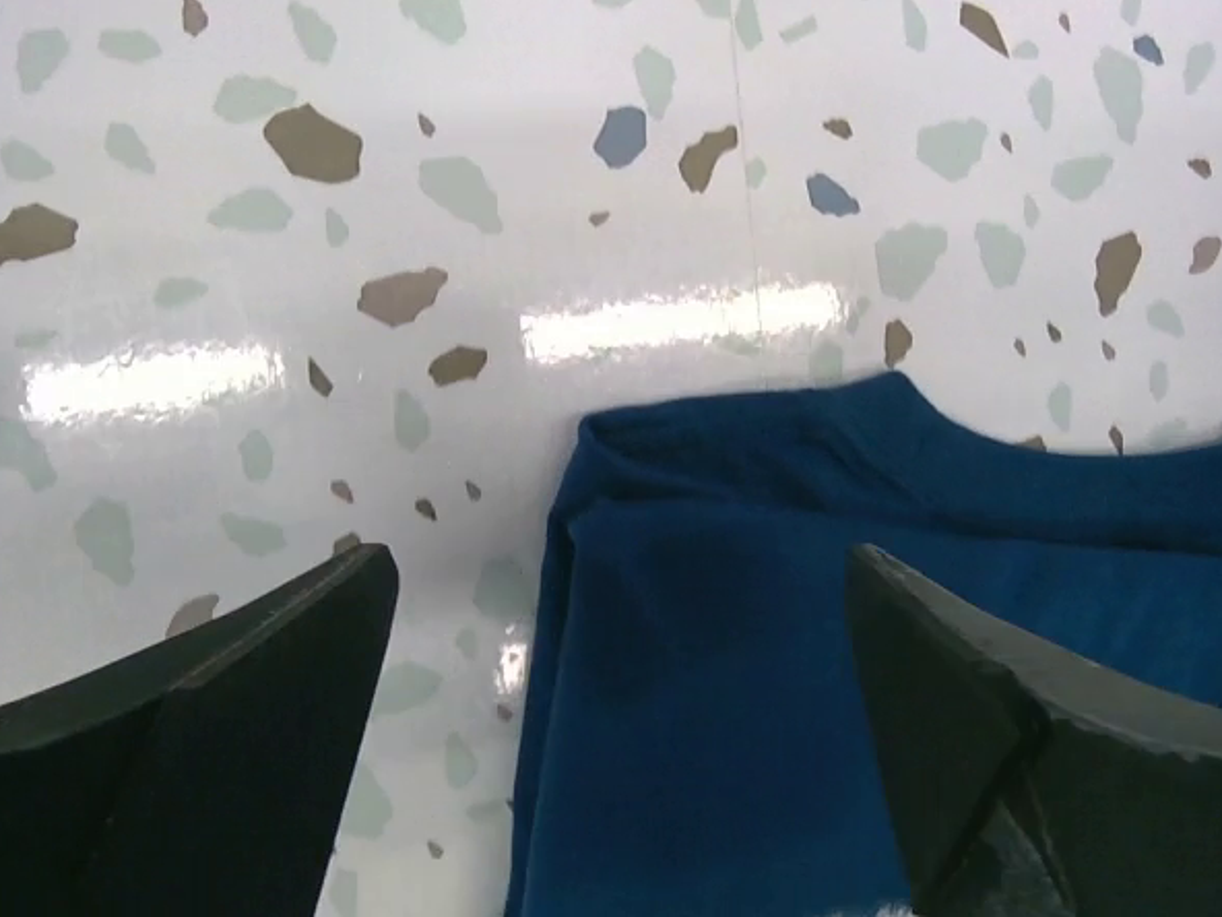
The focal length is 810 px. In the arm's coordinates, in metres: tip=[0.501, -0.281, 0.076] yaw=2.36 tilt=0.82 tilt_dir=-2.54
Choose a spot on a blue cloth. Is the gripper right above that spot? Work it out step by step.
Blue cloth: at (698, 781)
Spot straight below the gripper: (595, 536)
Error right in the image: about 0.023 m
Error up in the image: about -0.056 m
Image right, in the arm's axes = (cos(yaw), sin(yaw)) = (cos(2.36), sin(2.36)) = (-0.710, 0.704)
Image up, in the arm's axes = (-sin(yaw), cos(yaw)) = (-0.704, -0.710)
Move = error right * image right + error up * image up = 0.023 * (-0.710, 0.704) + (-0.056) * (-0.704, -0.710) = (0.023, 0.056) m
Goal = tip + move = (0.501, -0.281) + (0.023, 0.056) = (0.524, -0.225) m
Length of the move = sqrt(0.023^2 + 0.056^2) = 0.061 m
Lined up (within 0.02 m)? 0.061 >= 0.02, so no
